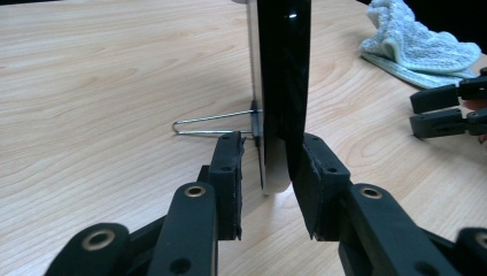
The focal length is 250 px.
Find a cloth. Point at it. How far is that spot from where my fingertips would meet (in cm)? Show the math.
Where the fingertips would meet: at (265, 154), depth: about 11.4 cm
Cloth: at (422, 54), depth: about 32.8 cm
Forward = object depth - fingertip depth = 32.8 - 11.4 = 21.4 cm
Right of the fingertips: about 22.7 cm
Down from the fingertips: about -11.9 cm
Straight-line distance = sqrt(forward^2 + right^2 + down^2) = sqrt(21.4^2 + 22.7^2 + (-11.9)^2) = 33.4 cm
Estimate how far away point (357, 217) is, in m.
0.07
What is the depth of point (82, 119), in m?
0.22
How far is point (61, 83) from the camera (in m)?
0.25
